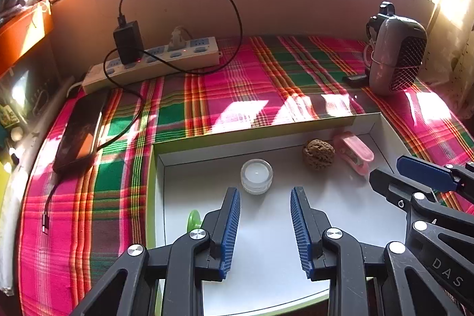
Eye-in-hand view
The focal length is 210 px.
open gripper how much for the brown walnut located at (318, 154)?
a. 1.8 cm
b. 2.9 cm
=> b
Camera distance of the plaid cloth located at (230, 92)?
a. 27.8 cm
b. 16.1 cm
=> a
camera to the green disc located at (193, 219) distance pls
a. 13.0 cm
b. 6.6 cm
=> a
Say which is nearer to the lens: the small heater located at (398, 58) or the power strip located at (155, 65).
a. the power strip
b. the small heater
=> b
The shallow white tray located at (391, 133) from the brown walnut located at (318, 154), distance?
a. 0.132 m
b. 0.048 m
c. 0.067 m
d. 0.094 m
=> d
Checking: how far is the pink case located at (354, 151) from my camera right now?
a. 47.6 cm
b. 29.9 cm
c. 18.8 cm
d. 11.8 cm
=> c
